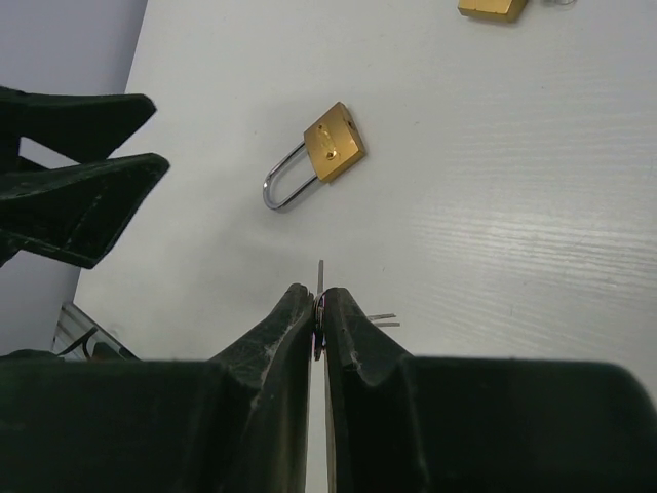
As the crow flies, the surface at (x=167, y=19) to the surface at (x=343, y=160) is 50.9 cm.
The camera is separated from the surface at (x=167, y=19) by 64.5 cm.
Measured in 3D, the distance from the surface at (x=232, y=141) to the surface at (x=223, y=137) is 2.2 cm.
